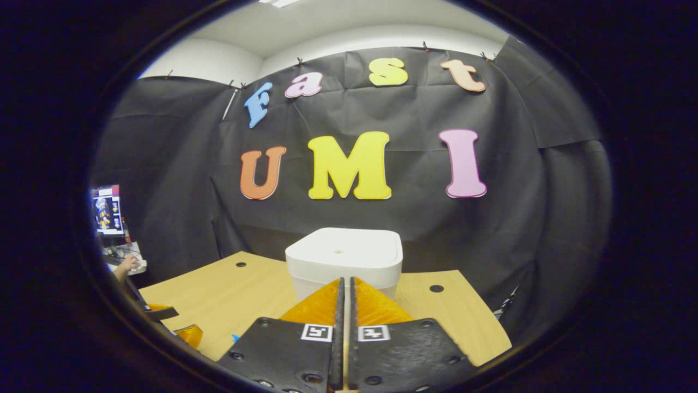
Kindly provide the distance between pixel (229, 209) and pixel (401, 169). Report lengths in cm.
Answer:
About 96.2 centimeters, straight-line.
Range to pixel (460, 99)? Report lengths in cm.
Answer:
Around 50.7 centimeters.
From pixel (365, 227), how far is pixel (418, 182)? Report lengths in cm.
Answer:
Somewhere around 28.9 centimeters.
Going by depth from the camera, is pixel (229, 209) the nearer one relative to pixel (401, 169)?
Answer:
nope
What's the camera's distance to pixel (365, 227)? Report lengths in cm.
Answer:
Roughly 68.9 centimeters from the viewpoint.
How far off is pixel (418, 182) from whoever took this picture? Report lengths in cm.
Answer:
The camera is 61.0 centimeters from pixel (418, 182).
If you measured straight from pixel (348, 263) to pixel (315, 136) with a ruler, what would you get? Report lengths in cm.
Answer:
Somewhere around 67.2 centimeters.
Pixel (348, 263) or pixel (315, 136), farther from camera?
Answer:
That's pixel (315, 136).
